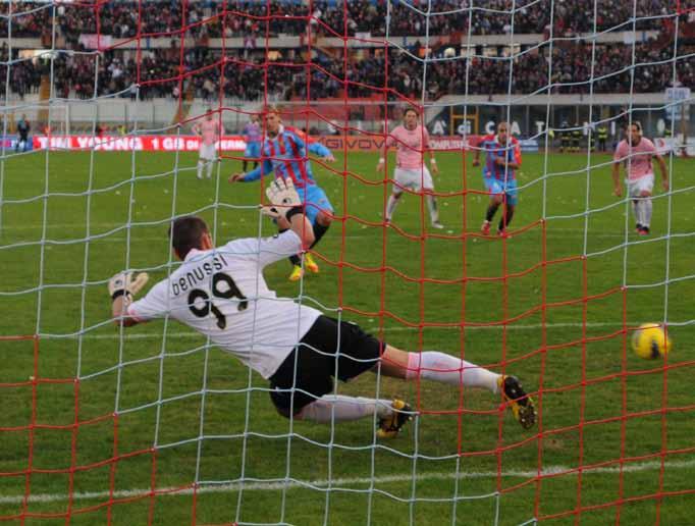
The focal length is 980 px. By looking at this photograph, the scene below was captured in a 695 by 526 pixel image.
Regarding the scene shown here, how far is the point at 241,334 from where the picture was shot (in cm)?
559

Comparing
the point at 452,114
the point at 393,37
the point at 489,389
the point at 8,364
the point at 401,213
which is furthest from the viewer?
the point at 452,114

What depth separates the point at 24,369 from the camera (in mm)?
7746

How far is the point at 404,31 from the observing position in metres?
33.4

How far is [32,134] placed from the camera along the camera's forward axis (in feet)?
132

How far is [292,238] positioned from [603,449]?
2326mm

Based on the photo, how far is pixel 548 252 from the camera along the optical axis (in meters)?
13.9

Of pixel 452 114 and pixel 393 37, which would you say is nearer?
pixel 393 37

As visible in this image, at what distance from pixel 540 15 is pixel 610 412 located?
1309 inches

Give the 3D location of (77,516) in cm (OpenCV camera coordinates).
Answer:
(-138, 130, 505)

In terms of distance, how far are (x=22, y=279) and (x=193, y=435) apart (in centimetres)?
611

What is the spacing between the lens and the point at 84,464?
5.77m

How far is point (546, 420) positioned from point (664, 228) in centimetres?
1122

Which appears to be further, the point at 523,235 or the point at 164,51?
the point at 164,51

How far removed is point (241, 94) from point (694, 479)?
32.4 metres

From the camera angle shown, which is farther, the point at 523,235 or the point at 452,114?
the point at 452,114

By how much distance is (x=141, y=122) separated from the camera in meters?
41.3

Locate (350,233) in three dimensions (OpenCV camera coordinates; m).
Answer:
(0.04, -0.46, 15.73)

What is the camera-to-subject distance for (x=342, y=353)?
226 inches

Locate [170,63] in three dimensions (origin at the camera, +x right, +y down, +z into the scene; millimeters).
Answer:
(-6815, -7679, 37906)

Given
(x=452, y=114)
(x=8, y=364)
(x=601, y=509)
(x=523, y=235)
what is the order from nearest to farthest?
(x=601, y=509) → (x=8, y=364) → (x=523, y=235) → (x=452, y=114)

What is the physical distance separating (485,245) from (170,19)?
31.8 metres

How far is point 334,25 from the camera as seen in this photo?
36.5 m
